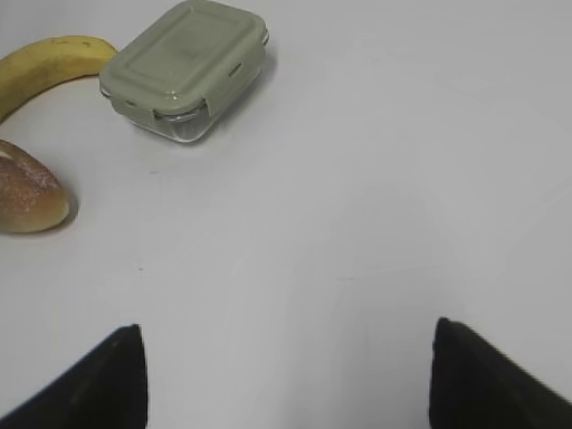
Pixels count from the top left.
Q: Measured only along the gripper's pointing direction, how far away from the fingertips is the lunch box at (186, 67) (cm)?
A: 37.4cm
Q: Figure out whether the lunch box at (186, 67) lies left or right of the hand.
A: left
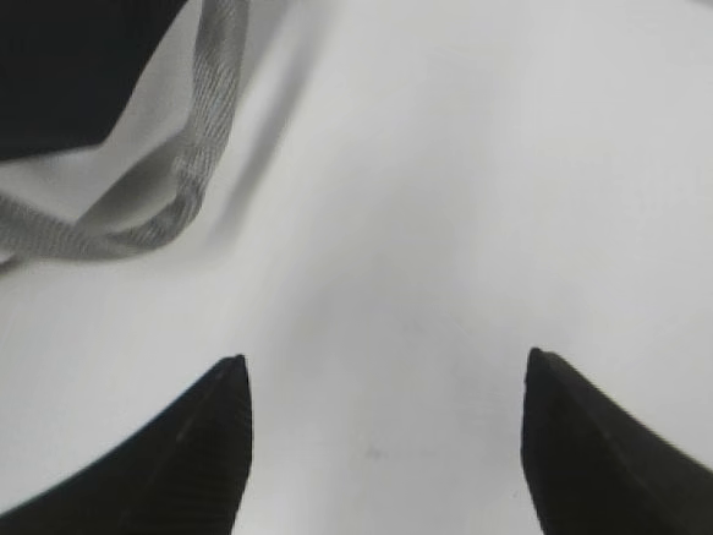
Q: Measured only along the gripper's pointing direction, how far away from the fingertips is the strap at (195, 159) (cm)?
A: 20.6cm
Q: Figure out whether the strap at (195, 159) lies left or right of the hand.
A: left
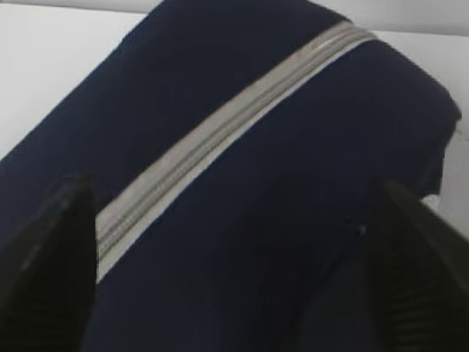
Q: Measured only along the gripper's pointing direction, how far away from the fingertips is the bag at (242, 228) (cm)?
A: 4.1cm
